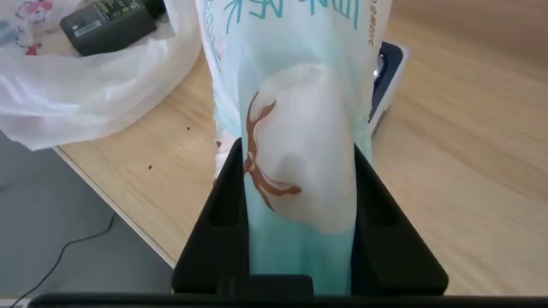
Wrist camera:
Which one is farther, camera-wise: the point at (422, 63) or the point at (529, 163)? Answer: point at (422, 63)
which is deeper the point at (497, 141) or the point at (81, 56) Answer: point at (81, 56)
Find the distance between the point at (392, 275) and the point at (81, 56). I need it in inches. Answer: 16.8
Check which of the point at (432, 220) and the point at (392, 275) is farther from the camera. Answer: point at (432, 220)
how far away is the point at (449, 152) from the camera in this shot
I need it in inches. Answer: 10.3
